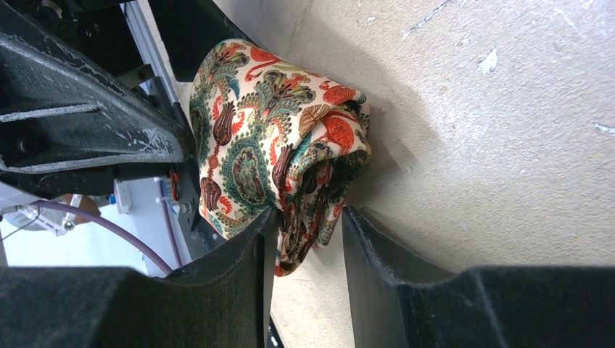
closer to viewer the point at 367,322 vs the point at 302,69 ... The point at 367,322.
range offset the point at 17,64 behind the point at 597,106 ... 33mm.
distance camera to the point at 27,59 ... 105mm.
